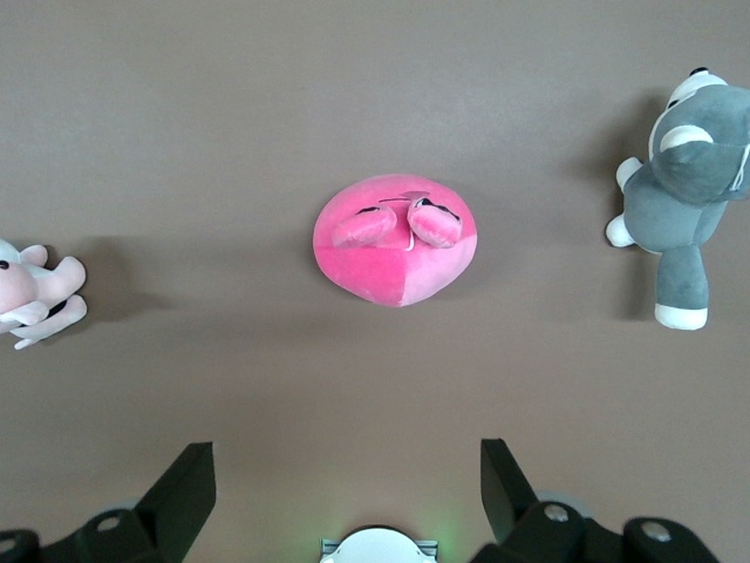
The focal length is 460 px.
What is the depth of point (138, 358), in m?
0.65
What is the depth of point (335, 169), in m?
0.58
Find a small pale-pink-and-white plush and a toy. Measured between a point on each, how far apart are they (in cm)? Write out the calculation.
Small pale-pink-and-white plush: pixel (32, 287), depth ≈ 53.2 cm
Toy: pixel (677, 194), depth ≈ 47.4 cm
Gap in the image plane ≈ 73.3 cm
Depth gap = 53.2 − 47.4 = 5.8 cm
Total distance = √(gap in the image plane² + depth gap²) = √(73.3² + 5.8²) = 73.5 cm
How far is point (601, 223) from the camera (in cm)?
58.7
